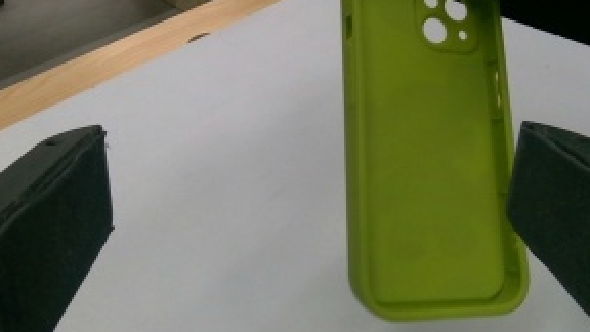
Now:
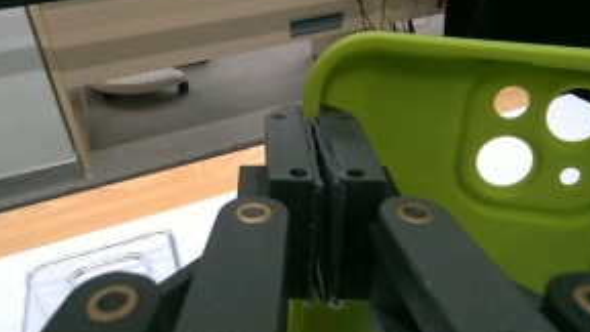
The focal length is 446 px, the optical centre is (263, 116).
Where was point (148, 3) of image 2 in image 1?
out of view
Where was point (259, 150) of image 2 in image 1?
[44, 77]
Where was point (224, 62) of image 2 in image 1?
[24, 2]
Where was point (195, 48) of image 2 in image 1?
out of view
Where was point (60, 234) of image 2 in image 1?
out of view
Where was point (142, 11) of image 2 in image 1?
out of view
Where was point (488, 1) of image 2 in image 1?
out of view
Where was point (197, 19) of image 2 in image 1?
out of view
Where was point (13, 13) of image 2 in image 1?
out of view
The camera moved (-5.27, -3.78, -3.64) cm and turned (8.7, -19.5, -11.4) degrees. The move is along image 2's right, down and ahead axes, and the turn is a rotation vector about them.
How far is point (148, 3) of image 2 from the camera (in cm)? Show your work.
In image 1: out of view, so can't triangulate
Depth ≈ 139.5 cm
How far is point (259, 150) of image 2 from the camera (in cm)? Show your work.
In image 1: (44, 77)
Lens distortion: small
Without the rotation = (44, 77) rotated by (-8.7, 19.5, 11.4) degrees = (215, 121)
Shift in x = 215 - 259 = -44 px
Pixels from centre = 215 - 263 = -48 px
Depth = (focal length · move right - pixels from centre · move ahead) / shift = (446 · (-5.27) - (-48) · (-3.64)) / (-44) = (-2350.42 - 174.72) / (-44) = -2525.14 / (-44) = 57.4 cm
